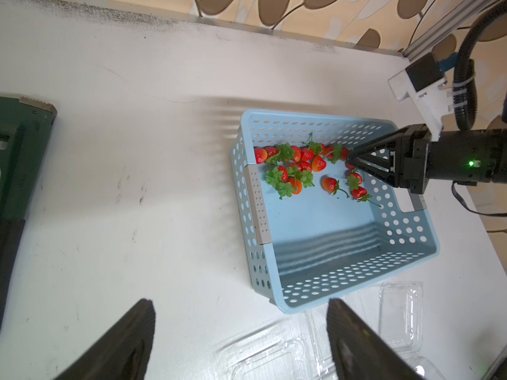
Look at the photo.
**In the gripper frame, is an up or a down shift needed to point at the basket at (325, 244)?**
down

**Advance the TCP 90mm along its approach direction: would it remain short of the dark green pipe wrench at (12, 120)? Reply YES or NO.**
YES

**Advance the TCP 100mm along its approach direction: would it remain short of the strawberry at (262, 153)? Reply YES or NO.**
YES

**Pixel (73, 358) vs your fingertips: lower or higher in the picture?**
lower

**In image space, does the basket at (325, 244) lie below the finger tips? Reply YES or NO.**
NO

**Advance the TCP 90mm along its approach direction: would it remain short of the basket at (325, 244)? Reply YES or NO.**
YES

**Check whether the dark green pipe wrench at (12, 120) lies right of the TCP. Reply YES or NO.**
NO

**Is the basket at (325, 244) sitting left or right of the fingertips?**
right

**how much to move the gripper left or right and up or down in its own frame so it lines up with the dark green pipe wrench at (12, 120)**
228mm to the left / 49mm up

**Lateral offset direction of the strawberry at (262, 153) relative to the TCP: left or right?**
right

